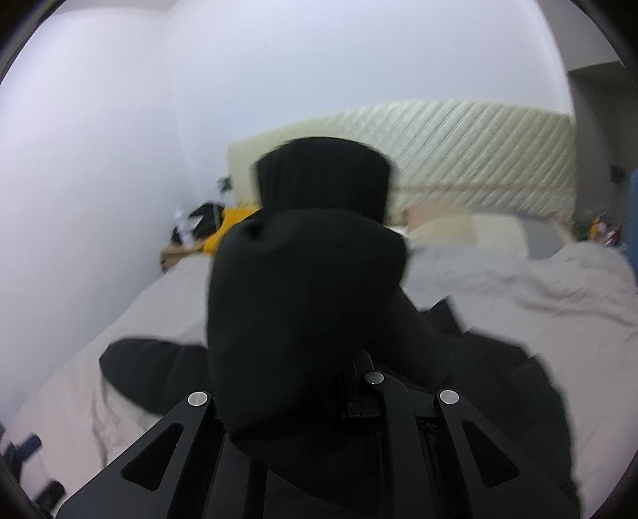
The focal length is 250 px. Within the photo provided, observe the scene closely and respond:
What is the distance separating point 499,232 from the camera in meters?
0.568

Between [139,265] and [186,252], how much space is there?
337 mm

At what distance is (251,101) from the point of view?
3.318 ft

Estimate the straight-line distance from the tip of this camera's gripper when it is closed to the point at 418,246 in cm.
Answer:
53.8

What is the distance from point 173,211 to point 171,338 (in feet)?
3.545

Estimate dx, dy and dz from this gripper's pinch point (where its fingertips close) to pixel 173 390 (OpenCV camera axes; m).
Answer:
(-0.248, 0.177, 0.196)

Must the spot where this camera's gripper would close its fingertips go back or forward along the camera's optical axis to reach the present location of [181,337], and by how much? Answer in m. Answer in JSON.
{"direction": "forward", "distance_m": 0.416}

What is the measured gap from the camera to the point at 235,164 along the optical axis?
1.140m

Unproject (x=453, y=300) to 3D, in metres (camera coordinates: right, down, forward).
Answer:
(0.288, 0.074, 0.456)

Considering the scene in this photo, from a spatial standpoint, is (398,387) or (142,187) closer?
(398,387)

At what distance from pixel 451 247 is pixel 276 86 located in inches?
41.15

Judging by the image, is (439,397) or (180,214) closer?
(439,397)

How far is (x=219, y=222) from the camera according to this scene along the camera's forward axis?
1.265 metres

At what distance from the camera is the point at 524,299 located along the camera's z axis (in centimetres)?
37.5

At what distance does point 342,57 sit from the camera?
76.4cm

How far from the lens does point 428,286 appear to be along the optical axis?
0.504m

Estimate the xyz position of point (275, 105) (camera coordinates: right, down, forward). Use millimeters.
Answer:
(-199, -767, 981)

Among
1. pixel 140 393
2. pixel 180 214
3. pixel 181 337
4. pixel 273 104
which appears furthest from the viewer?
pixel 180 214

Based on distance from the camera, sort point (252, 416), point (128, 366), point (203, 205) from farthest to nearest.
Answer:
point (203, 205)
point (128, 366)
point (252, 416)

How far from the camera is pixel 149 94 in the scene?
971 mm

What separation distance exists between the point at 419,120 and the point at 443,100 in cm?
13.7

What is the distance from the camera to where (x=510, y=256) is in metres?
0.476

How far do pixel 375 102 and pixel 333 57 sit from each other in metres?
0.294

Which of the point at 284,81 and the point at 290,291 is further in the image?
the point at 284,81

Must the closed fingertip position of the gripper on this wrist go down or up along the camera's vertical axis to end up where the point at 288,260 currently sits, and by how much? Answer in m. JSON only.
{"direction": "up", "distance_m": 0.038}

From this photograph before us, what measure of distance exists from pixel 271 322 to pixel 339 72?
1129mm

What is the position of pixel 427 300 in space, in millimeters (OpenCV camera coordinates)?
(238, 74, 489)
